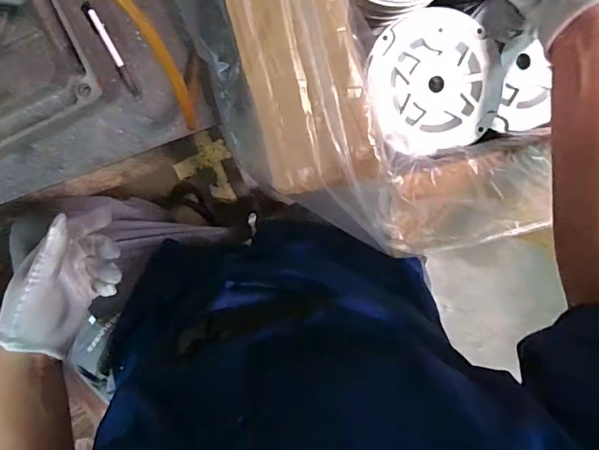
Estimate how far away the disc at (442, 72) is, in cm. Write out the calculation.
Edges: (433, 6), (433, 155)
Real size parallel to the image plane ≈ 14.4 cm
Size in pixels = 155 - 6 = 149 px
Focal length ≈ 470 px
Distance = focal length × real size / size in pixels = 470 × 14.4 / 149 = 45.4 cm
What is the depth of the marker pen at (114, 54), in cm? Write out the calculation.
Edges: (84, 2), (138, 96)
Real size parallel to the image plane ≈ 14.3 cm
Size in pixels = √((138 - 84)² + (96 - 2)²) = 108 px
Distance = focal length × real size / size in pixels = 470 × 14.3 / 108 = 62.2 cm
